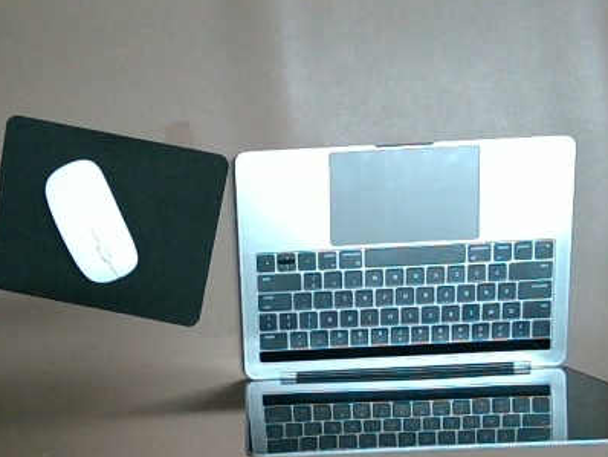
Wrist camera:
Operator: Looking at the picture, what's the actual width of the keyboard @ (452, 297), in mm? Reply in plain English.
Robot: The estimated width of the keyboard @ (452, 297) is 99 mm.
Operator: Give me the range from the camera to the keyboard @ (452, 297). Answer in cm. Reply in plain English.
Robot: The distance between the lens and the keyboard @ (452, 297) is 54.3 cm.
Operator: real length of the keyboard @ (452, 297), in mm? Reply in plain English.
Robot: The longest side of the keyboard @ (452, 297) is approximately 270 mm.
